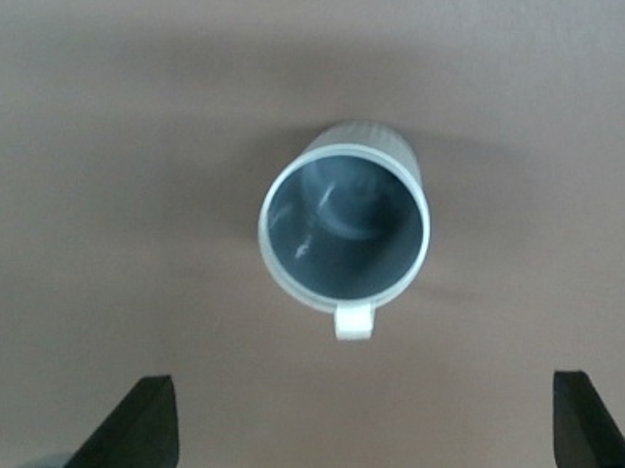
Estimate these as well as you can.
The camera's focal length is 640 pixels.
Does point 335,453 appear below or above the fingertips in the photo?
Below.
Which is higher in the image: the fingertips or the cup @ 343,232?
The cup @ 343,232.
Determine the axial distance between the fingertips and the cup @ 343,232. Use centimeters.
Around 24.3 cm.
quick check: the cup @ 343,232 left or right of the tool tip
Left.
